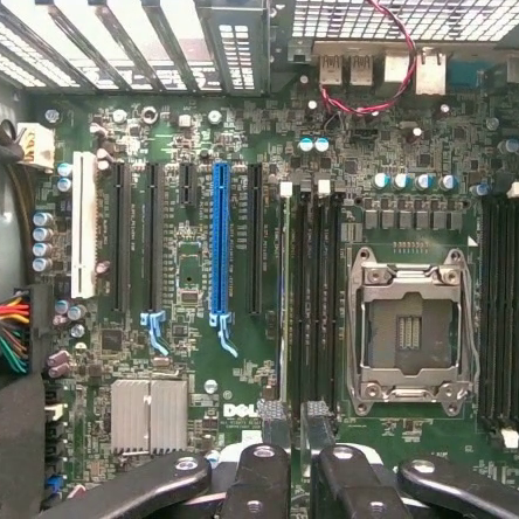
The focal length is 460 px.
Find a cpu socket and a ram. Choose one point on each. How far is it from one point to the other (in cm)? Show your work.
Cpu socket: pixel (409, 325), depth ≈ 28.0 cm
Ram: pixel (285, 296), depth ≈ 27.3 cm
Difference across the image ≈ 7.8 cm
Depth difference = 28.0 − 27.3 = 0.7 cm
Distance = √(difference across the image² + depth difference²) = √(7.8² + 0.7²) = 7.8 cm
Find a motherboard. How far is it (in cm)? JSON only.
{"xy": [191, 262], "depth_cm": 28.2}
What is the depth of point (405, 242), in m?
0.282
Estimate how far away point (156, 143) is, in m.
0.281
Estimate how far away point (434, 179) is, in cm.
28.2
